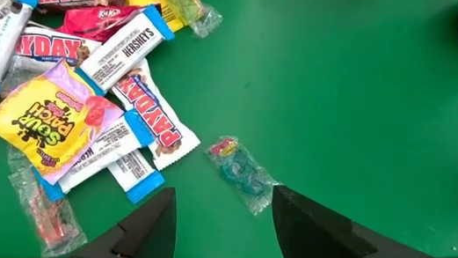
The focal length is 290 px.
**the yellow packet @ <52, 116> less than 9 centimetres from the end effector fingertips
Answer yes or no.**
no

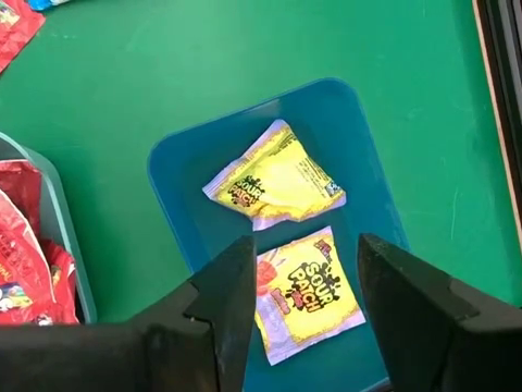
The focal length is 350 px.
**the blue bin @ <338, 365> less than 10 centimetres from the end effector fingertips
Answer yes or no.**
no

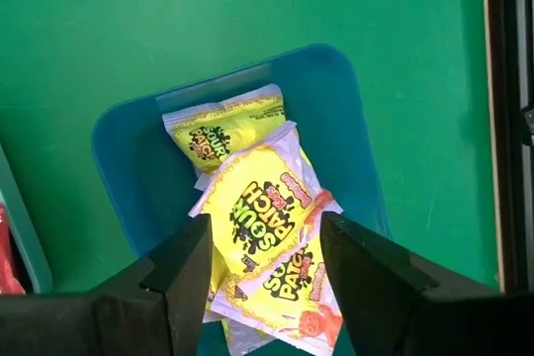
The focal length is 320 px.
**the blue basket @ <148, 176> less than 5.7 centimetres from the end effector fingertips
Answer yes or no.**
no

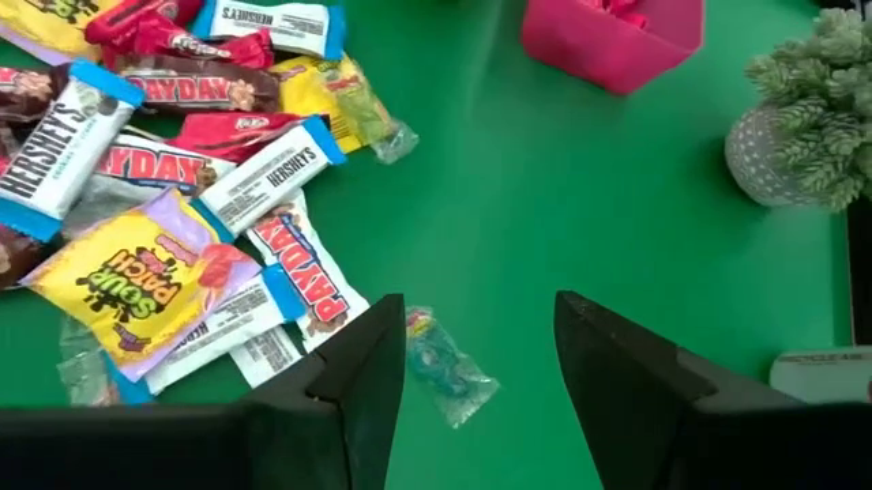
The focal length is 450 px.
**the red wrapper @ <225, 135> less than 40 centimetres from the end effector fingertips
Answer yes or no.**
yes

